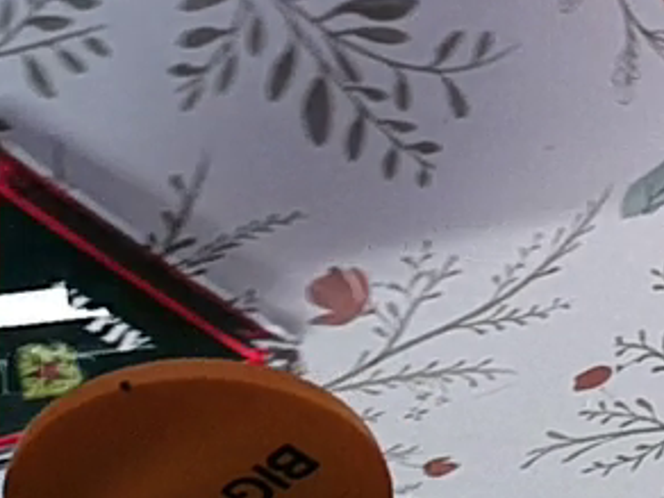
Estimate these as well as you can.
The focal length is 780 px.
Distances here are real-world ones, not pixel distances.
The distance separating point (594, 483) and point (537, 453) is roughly 0.021 m.
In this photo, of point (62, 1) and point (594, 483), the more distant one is point (594, 483).
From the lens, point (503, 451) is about 0.161 m away.
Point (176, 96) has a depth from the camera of 0.116 m.
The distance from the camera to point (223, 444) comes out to 0.085 m.
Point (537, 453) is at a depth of 0.164 m.
